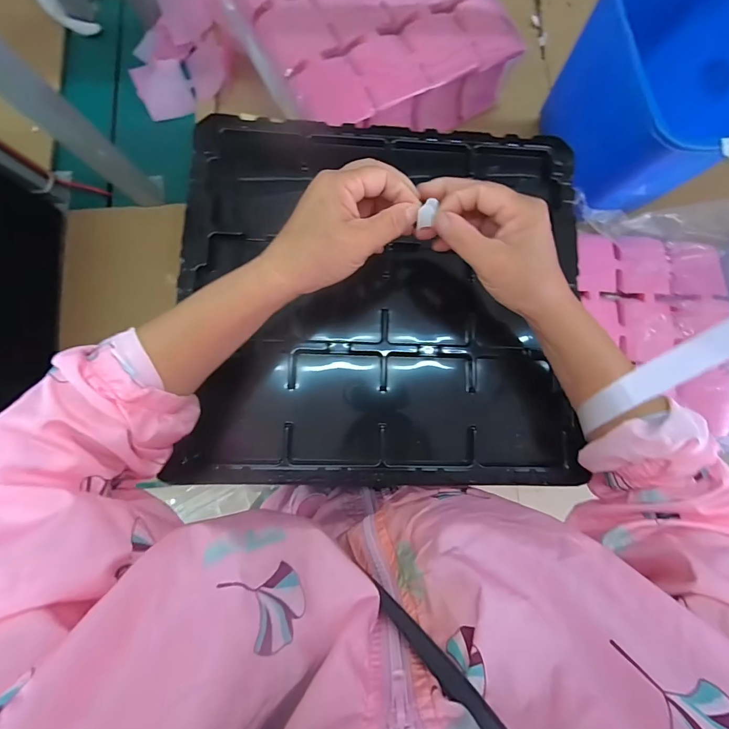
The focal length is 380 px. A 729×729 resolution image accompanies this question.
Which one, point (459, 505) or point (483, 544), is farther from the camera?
point (459, 505)

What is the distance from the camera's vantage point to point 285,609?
0.21 m

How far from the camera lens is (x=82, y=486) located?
241 millimetres

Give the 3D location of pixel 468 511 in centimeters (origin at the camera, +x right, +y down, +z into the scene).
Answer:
(7.7, 10.2, 27.6)

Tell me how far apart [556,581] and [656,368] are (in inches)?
5.75

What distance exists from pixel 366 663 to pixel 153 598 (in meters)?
0.11

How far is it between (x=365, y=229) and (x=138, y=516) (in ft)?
0.72

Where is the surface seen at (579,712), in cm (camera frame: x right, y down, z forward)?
(9.7, 15.3, 17.6)

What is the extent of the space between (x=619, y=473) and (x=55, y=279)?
0.74 m

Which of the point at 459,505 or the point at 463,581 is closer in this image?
the point at 463,581

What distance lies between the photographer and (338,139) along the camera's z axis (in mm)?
354

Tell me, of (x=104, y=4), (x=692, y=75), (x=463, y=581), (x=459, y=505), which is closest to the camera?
(x=463, y=581)

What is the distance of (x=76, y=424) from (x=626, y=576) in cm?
32.2

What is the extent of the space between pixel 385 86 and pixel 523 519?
514mm

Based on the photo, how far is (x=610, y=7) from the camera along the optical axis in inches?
15.69

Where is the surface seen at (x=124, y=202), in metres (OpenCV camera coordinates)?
(-0.374, -0.261, 0.606)

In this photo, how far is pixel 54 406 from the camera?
8.95 inches

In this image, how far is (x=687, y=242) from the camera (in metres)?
0.51

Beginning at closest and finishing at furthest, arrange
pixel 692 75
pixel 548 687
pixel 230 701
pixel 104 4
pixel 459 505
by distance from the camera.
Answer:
1. pixel 230 701
2. pixel 548 687
3. pixel 459 505
4. pixel 692 75
5. pixel 104 4

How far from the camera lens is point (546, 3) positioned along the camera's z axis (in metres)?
0.64

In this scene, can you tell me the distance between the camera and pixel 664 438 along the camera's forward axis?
251 millimetres

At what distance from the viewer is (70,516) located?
0.21 meters

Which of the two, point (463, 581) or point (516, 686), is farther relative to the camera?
point (463, 581)
